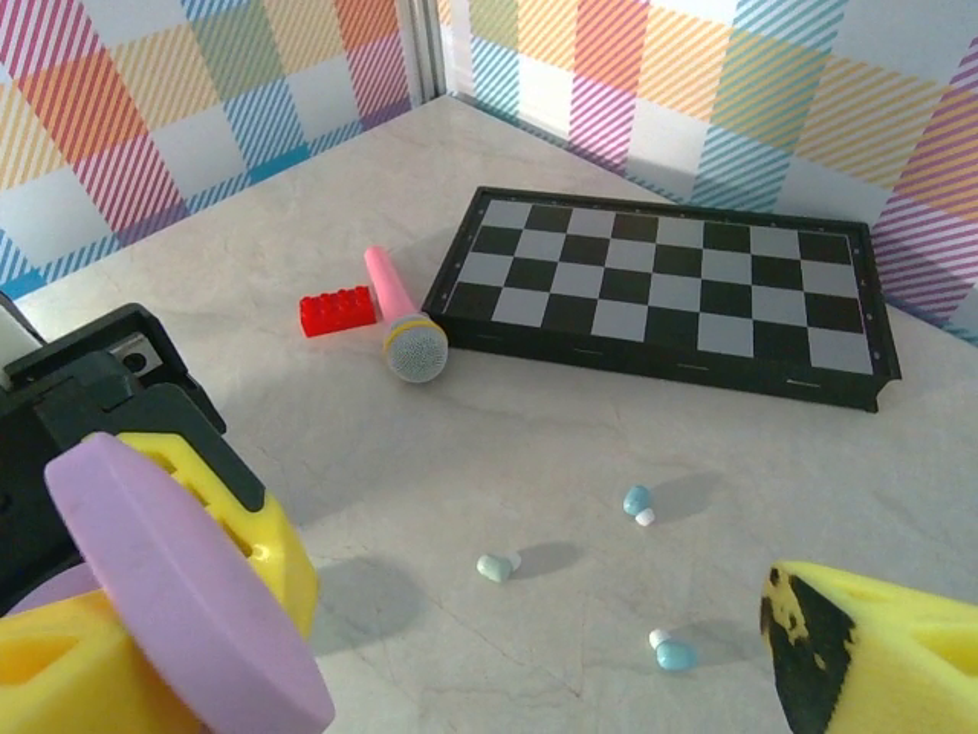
Suppose the fingertips of the gripper sit at the origin. Along the camera axes, x forward, y left, z up, where is the pink toy microphone, in centimetres? -> (37.4, 6.4, 6.6)
Give the coordinates of the lid relative to where the fingertips meet when the gripper is closed, in centimetres, camera axes x forward, y left, z up. -> (-2.2, 3.7, 0.8)
